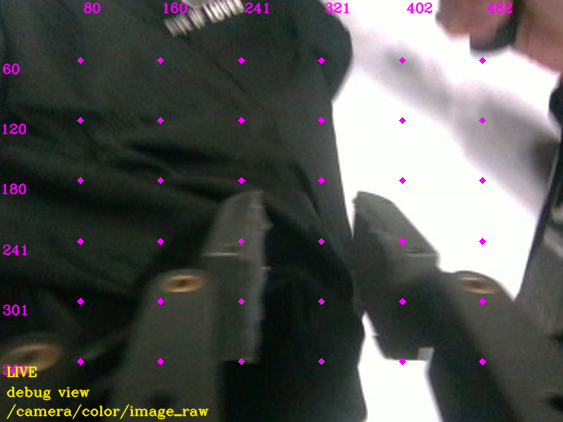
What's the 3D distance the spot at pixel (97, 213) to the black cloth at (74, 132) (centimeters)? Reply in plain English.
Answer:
Estimated: 4.2 centimeters.
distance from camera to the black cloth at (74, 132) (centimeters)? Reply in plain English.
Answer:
The black cloth at (74, 132) sits about 17.2 centimeters away.
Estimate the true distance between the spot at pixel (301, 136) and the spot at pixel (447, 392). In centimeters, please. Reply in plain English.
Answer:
Looks like 16.9 centimeters.
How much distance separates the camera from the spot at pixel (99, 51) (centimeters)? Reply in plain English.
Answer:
Approximately 19.1 centimeters.
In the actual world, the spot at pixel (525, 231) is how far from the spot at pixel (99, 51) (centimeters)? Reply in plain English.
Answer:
About 26.7 centimeters, straight-line.
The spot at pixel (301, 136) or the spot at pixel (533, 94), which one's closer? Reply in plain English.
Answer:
The spot at pixel (301, 136) sits closer.
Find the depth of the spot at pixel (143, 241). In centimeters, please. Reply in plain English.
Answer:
The camera is 16.4 centimeters from the spot at pixel (143, 241).
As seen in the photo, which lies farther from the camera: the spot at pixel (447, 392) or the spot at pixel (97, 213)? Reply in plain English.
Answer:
The spot at pixel (97, 213).
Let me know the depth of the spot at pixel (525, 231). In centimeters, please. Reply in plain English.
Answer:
24.1 centimeters.
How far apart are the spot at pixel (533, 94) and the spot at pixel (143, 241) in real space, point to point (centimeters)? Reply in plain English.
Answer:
My estimate is 33.0 centimeters.
